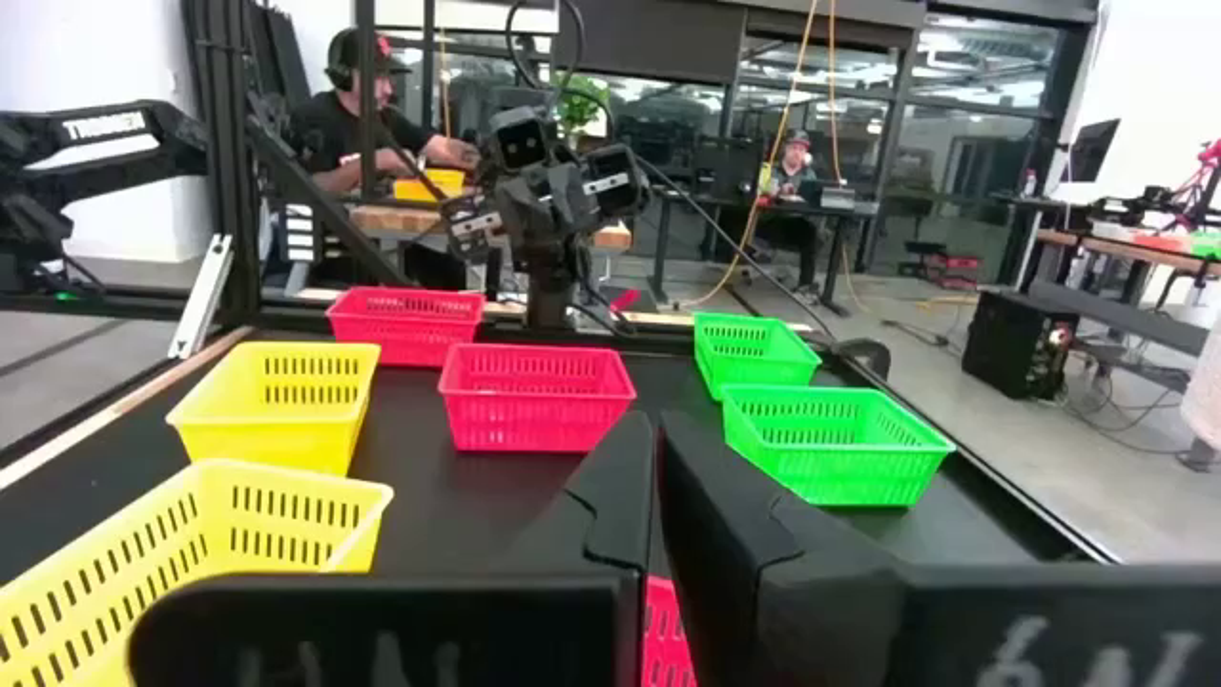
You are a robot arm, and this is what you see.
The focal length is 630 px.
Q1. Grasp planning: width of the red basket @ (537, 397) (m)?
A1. 0.145m.

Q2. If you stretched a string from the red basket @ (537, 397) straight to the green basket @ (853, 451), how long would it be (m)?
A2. 0.230m.

